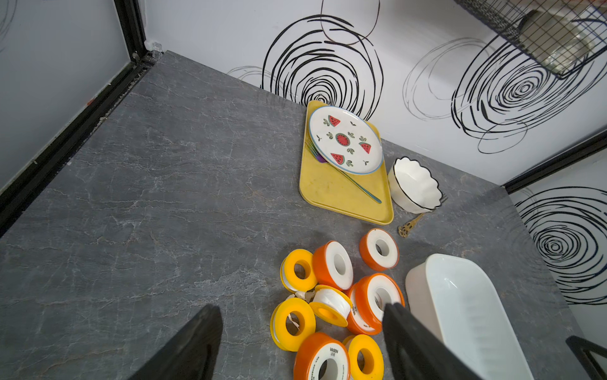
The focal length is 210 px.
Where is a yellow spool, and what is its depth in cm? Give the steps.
Position in the image: (300, 256)
Edges: (280, 273), (312, 268)
Size in the image = sqrt((312 - 280)**2 + (273 - 268)**2) = 32 px
True size ~ 5.3 cm
Depth = focal length * true size / size in the image = 210 * 5.3 / 32 = 34.8 cm
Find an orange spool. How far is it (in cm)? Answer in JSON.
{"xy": [321, 349], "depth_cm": 25.8}
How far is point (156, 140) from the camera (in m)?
0.365
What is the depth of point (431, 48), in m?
0.476
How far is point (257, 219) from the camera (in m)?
0.361
